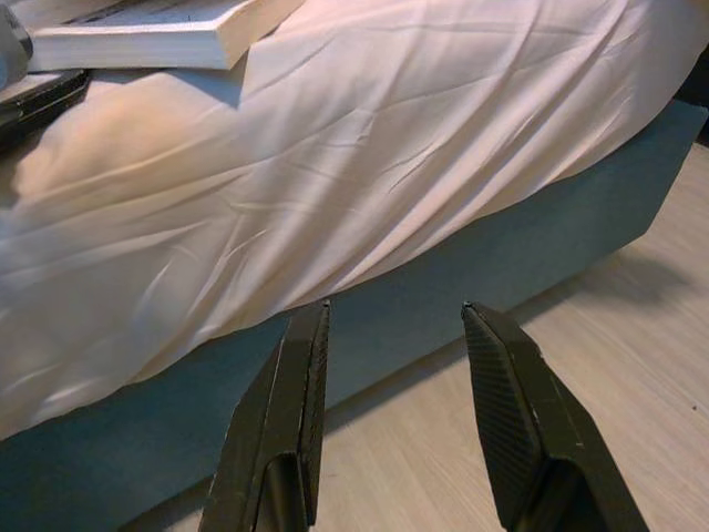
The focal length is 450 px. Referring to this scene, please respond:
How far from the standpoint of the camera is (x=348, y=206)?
1.055ft

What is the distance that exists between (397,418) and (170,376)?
370 mm

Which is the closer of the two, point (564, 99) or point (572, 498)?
point (572, 498)

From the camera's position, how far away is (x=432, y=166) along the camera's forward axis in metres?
0.338

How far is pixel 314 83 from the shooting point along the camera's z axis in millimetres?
267

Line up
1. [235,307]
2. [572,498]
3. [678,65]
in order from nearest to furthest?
[572,498], [235,307], [678,65]

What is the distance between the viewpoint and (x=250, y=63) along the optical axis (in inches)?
9.98

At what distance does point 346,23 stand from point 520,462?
0.271 m

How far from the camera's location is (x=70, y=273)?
247 millimetres

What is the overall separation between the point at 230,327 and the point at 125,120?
0.537 feet

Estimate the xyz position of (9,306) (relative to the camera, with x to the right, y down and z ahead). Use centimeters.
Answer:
(-18.5, 2.5, 24.0)

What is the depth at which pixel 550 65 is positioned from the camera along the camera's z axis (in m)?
0.344

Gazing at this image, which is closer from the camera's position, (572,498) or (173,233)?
(572,498)

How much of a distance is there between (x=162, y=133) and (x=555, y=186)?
0.384m

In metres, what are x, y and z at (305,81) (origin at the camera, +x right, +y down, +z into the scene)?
(-0.030, -0.105, 0.265)

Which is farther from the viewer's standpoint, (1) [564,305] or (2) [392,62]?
(1) [564,305]

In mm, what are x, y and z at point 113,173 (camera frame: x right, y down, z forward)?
(-126, -45, 233)

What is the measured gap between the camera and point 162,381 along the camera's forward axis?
343 mm

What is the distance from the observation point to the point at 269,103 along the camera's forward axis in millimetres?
259

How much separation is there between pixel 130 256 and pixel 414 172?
0.199 m

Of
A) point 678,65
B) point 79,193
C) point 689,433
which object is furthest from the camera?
point 689,433

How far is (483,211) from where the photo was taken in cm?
40.0

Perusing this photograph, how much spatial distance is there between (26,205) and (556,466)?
25.3 centimetres
